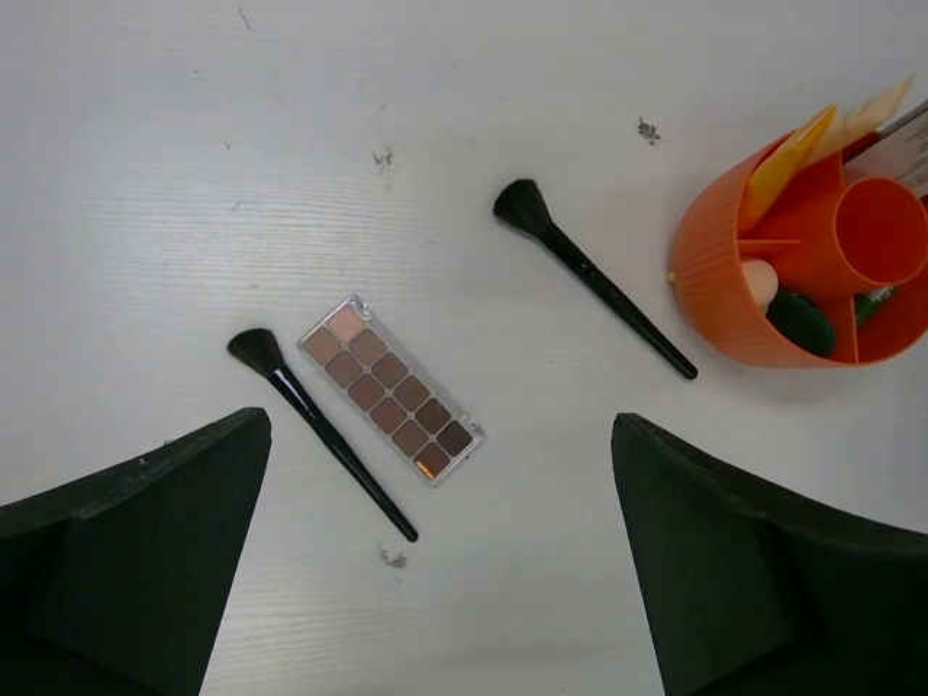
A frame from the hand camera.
> If the eyeshadow palette is the target, is a leftward correction in the camera view the wrong move?
no
> If a tag for the gripper must sit beside it facing the eyeshadow palette, should it go on the gripper's left or right side?
left
